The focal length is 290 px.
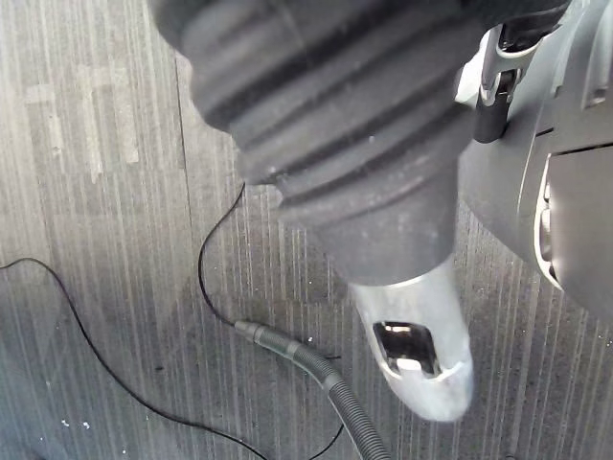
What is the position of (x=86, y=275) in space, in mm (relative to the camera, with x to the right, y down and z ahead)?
(-586, 93, 804)

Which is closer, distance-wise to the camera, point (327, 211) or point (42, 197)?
point (327, 211)

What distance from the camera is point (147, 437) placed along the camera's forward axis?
2.921ft

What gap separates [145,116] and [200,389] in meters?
0.72

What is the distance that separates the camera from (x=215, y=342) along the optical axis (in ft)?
2.51

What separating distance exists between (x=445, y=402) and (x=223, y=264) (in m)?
0.68

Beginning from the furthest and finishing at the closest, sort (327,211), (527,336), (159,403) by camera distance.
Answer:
(159,403), (527,336), (327,211)

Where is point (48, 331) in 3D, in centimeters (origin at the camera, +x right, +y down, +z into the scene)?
(-75.9, 27.1, 87.8)

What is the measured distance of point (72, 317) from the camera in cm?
84.6

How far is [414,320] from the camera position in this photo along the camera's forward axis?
63 millimetres

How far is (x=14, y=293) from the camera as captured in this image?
0.88 meters

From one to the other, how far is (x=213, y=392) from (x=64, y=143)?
29.77 inches

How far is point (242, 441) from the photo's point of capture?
2.692 feet

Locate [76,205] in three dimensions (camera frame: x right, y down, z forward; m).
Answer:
(-0.584, -0.095, 0.763)

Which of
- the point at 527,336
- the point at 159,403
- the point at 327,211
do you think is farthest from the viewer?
the point at 159,403

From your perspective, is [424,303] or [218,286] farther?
[218,286]

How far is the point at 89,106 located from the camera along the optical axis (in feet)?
2.28

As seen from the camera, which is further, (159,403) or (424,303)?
(159,403)

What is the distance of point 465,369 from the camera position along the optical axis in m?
0.07

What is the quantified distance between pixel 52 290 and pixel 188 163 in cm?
58.5

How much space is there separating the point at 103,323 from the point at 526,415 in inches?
42.75

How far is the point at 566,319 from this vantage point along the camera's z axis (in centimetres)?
58.8

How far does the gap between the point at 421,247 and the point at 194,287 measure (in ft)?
2.46
